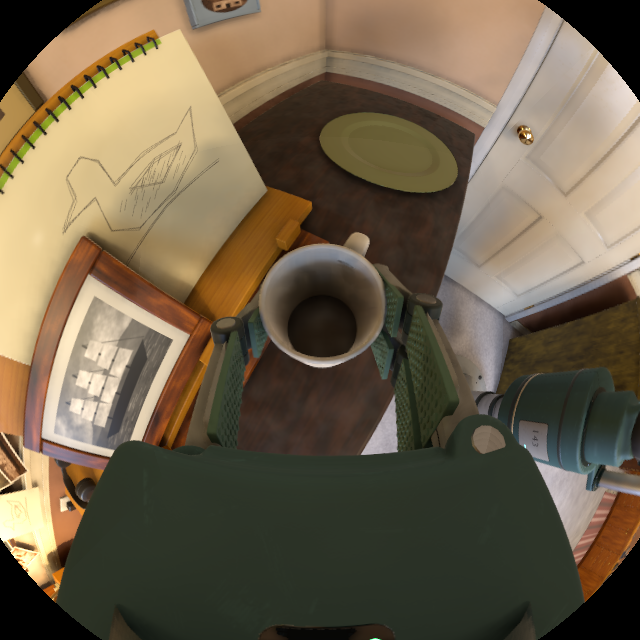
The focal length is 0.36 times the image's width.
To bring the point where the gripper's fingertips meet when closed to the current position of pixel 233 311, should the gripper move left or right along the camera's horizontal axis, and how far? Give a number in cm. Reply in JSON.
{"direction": "left", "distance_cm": 10.8}

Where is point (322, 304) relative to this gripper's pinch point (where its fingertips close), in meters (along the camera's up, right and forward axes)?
(0.007, 0.000, 0.057)

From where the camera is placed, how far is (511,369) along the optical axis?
109.1 cm

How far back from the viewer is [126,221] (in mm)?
159

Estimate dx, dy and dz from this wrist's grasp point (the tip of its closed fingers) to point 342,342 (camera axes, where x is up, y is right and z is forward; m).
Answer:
(-0.030, 0.019, 0.048)

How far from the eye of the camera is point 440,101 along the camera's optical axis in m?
0.43

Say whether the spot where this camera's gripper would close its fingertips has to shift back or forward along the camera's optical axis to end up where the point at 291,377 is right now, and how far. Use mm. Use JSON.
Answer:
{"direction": "forward", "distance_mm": 108}

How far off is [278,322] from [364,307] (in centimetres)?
7.0

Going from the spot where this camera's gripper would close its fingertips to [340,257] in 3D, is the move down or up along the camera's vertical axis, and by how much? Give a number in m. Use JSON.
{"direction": "up", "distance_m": 0.035}

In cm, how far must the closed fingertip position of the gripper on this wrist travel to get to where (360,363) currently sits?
13.7

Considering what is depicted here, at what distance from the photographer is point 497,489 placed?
28mm

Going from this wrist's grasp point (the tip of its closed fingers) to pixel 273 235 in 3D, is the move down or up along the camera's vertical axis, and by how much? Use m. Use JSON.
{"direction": "up", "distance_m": 0.105}

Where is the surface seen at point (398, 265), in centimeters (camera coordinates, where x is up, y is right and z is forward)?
(7.9, 11.3, 31.8)

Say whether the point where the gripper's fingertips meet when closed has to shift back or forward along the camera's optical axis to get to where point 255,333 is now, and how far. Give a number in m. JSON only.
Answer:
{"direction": "back", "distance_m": 0.042}

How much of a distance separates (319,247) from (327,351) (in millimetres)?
106

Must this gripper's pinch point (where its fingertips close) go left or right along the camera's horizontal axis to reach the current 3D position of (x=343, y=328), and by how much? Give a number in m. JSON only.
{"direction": "right", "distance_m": 0.021}

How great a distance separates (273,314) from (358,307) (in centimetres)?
7.9

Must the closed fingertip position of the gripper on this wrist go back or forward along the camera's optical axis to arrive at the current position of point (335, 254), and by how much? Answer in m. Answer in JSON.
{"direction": "back", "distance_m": 0.019}

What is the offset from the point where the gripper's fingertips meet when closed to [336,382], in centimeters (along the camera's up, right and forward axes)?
(-8.6, 1.8, 10.6)

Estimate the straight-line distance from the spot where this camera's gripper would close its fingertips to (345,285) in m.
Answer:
0.04
